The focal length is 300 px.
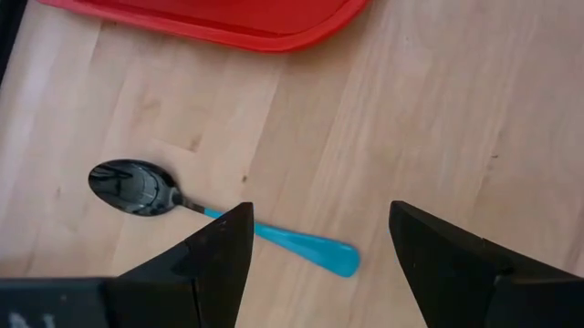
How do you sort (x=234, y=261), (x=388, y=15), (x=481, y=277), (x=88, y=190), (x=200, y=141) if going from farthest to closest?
1. (x=88, y=190)
2. (x=200, y=141)
3. (x=388, y=15)
4. (x=234, y=261)
5. (x=481, y=277)

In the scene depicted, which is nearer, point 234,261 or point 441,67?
point 234,261

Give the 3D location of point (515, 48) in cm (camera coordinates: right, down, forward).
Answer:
(12.6, -6.7, 16.6)

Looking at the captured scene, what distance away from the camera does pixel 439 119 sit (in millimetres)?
175

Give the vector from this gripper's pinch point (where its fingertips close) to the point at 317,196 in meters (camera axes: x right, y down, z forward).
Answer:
(0.005, 0.000, 0.084)

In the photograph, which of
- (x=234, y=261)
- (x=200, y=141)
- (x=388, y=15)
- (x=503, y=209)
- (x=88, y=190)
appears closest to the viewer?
(x=234, y=261)

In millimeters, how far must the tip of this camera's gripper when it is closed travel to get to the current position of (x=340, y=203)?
82

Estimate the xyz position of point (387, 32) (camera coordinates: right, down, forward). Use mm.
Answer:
(60, -86, 189)

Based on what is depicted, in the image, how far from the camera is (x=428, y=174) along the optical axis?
175 millimetres

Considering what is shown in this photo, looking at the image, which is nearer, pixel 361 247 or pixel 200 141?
pixel 361 247

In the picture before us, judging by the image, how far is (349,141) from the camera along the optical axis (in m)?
0.19

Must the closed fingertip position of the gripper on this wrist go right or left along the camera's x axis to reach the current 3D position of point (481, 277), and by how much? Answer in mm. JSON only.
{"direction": "right", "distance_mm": 28}

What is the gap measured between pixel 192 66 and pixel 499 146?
21.7 cm

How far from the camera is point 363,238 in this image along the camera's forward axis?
7.19 inches

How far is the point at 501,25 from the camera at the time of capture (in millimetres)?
169

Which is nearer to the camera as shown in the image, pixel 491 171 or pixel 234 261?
pixel 234 261

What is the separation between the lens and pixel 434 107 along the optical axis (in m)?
0.18

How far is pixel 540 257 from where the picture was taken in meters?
0.15

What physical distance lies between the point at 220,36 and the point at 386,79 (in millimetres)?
114

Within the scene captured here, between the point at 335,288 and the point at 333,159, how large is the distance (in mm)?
81

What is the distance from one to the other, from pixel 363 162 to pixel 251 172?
77 millimetres

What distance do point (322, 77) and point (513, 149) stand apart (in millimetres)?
120

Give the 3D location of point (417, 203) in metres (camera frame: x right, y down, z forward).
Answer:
(0.073, 0.022, 0.175)

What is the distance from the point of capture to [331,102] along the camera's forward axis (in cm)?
19.6

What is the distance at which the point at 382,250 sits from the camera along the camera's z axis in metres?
0.18

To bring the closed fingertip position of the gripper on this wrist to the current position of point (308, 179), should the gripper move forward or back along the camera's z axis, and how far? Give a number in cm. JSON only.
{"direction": "forward", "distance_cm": 8.6}

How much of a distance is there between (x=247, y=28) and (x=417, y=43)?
118mm
